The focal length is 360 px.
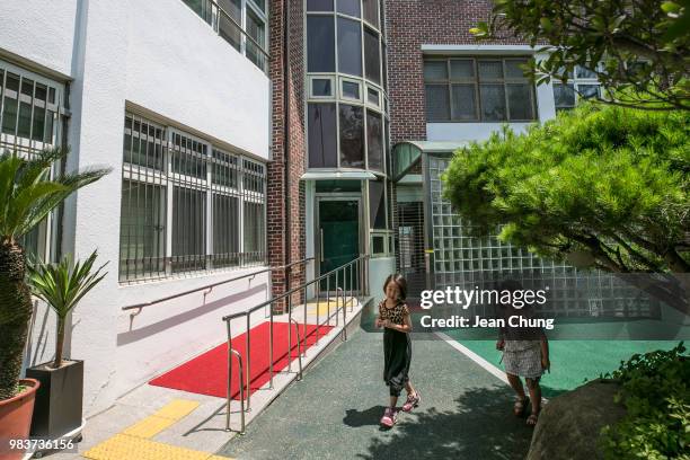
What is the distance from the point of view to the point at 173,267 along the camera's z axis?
4.59 metres

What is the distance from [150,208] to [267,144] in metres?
3.06

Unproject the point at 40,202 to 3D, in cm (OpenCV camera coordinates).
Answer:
(-225, -20, 262)

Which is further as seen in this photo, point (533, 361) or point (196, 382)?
point (196, 382)

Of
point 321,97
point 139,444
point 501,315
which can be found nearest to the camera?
point 139,444

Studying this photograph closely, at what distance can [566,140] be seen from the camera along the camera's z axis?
2506mm

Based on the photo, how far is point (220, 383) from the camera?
3900 mm

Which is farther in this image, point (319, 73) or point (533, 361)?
point (319, 73)

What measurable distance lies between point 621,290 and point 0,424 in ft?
26.6

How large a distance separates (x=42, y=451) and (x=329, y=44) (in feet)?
28.1

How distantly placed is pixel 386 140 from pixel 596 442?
27.3ft

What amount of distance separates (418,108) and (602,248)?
25.7ft

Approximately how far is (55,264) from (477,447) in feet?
12.9

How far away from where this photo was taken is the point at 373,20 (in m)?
9.31

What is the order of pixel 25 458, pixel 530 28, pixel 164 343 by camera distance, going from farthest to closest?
pixel 164 343 → pixel 25 458 → pixel 530 28

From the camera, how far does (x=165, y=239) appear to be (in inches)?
177

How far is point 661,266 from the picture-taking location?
3.09 meters

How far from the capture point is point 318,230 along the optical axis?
26.6ft

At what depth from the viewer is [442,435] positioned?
3.05 meters

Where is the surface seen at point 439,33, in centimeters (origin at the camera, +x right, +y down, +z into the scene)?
(277, -580, 1047)

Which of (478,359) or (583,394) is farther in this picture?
(478,359)

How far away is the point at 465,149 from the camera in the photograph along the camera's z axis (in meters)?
3.81

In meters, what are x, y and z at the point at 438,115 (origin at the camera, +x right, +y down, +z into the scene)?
(2.75, -3.39, 10.52)
